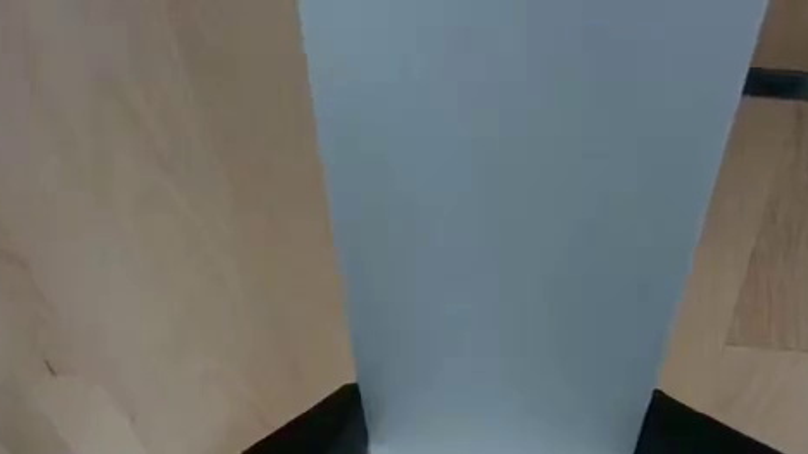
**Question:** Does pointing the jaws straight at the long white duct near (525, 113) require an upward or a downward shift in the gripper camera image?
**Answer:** up

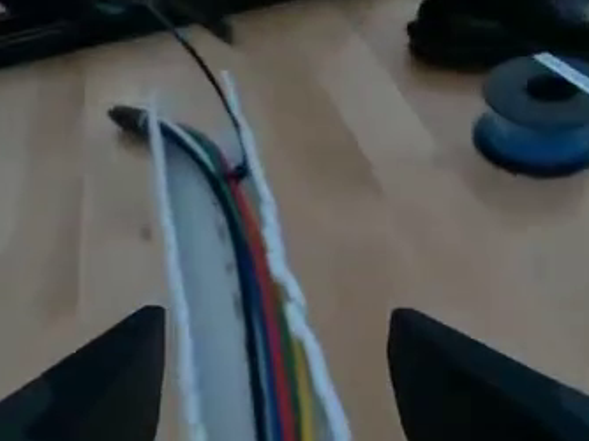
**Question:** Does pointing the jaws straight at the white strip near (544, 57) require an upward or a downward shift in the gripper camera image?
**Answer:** up

